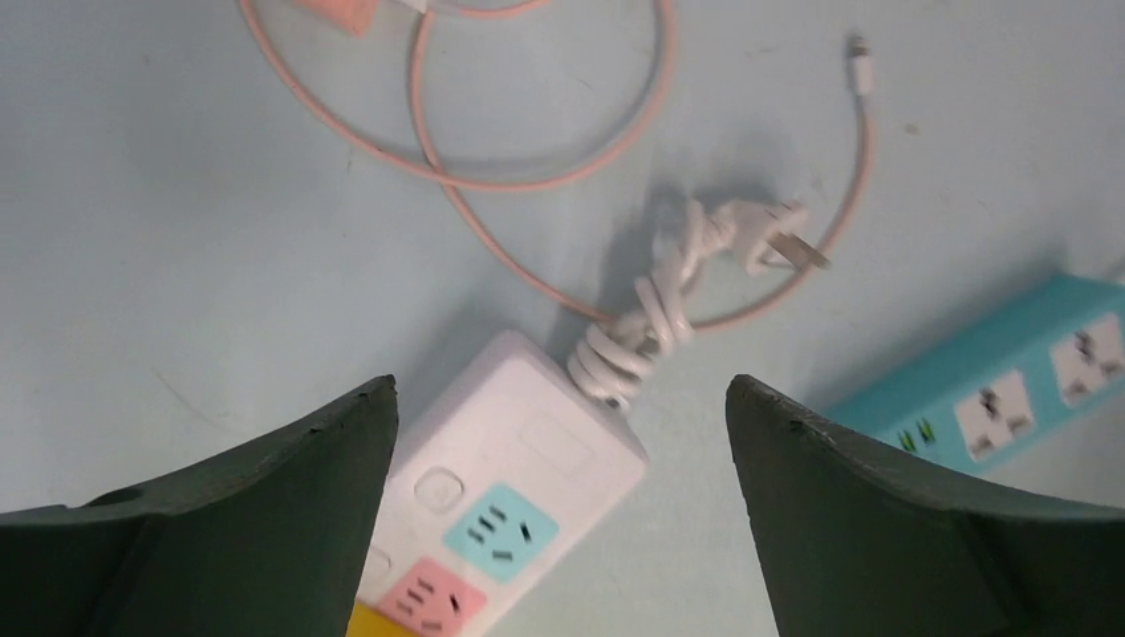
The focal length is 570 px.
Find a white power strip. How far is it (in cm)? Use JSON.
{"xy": [518, 463], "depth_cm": 21.5}
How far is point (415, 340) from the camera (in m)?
0.226
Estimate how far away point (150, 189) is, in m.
0.196
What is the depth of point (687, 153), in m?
0.226
